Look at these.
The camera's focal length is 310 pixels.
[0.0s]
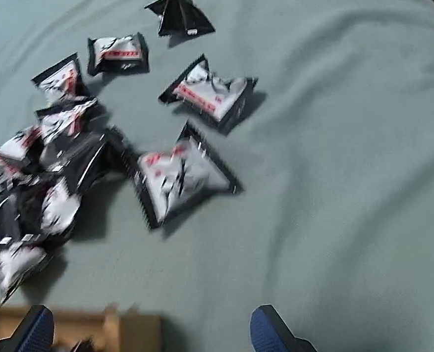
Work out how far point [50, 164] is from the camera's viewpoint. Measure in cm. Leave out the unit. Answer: 23.4
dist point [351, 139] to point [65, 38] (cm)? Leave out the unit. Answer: 33.4
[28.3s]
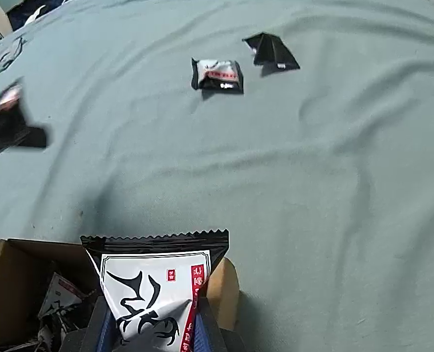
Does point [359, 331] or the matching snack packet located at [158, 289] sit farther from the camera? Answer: point [359, 331]
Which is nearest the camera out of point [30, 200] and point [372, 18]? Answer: point [30, 200]
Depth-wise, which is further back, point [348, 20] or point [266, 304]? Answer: point [348, 20]
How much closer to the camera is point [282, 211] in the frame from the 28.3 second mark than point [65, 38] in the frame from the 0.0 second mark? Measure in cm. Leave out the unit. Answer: 8.2
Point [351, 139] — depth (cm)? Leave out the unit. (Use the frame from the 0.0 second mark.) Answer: 22.2
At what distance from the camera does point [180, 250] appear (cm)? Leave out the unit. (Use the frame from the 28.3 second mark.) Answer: 11.1
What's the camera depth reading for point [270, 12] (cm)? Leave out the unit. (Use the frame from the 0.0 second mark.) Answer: 29.7
